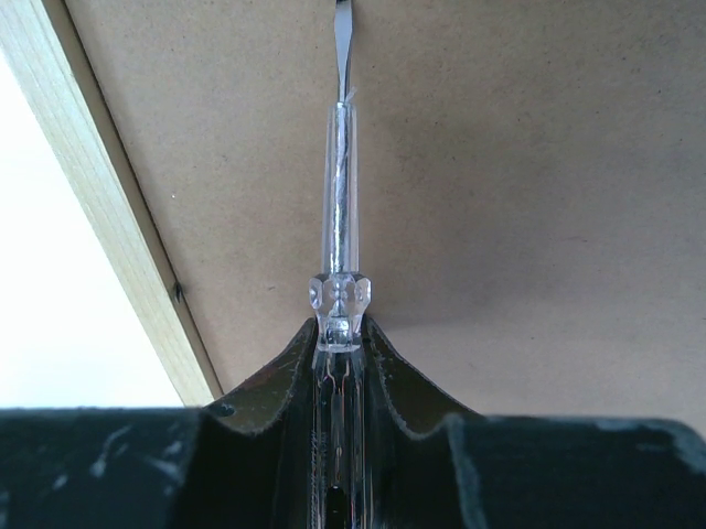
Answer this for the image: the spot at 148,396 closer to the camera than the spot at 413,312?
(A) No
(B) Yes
A
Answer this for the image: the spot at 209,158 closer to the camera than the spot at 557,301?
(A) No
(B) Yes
B
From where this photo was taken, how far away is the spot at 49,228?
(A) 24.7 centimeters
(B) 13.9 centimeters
B
